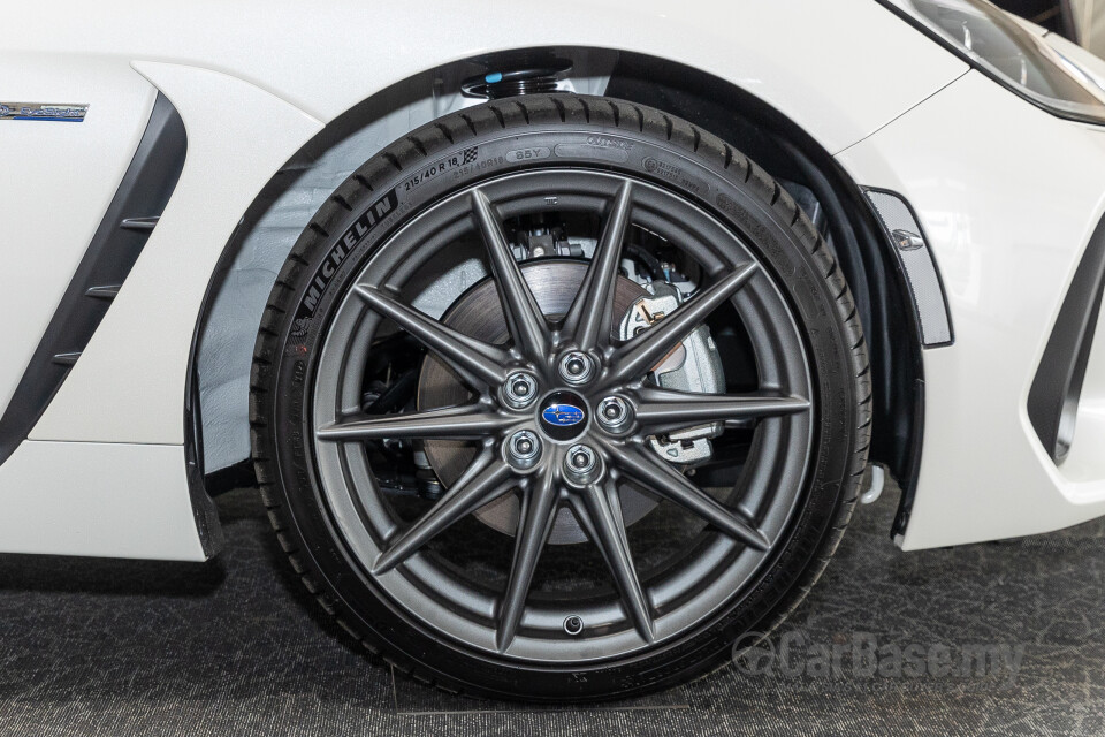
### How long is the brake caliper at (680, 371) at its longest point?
0.20 m

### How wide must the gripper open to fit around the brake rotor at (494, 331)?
0.30 m

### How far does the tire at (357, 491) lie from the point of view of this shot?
1.34 m

